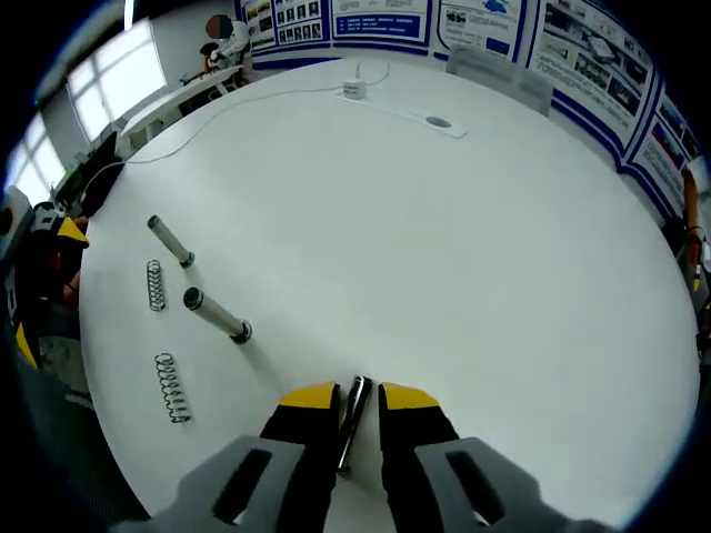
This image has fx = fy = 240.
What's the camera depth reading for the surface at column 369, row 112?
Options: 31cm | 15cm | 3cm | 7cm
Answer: 31cm
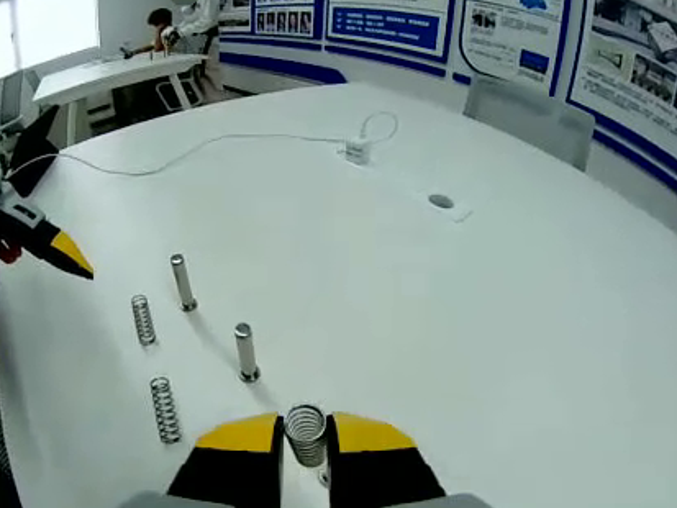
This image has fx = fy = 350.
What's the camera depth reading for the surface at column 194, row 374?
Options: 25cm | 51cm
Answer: 25cm
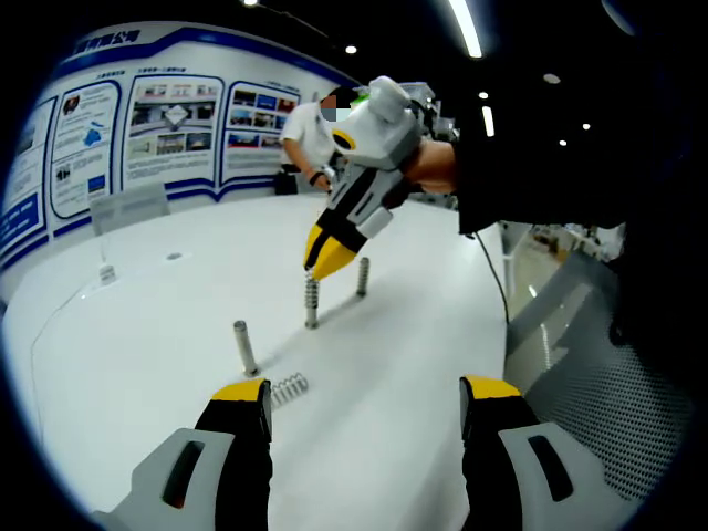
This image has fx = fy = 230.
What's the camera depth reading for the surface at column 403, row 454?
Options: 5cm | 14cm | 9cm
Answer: 14cm
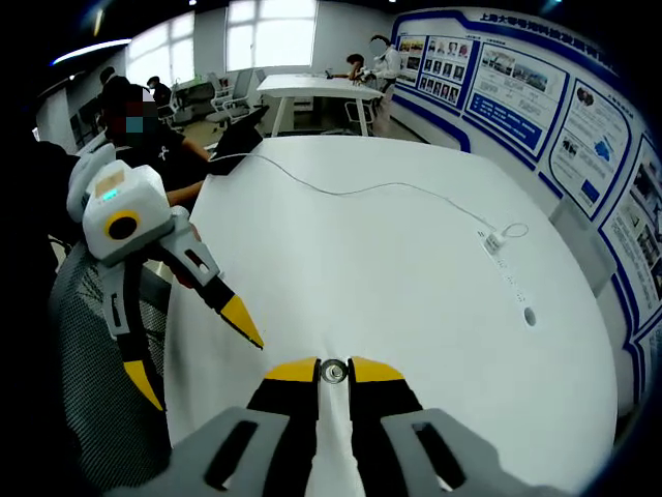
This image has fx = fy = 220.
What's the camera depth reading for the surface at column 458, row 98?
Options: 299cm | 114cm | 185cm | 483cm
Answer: 185cm
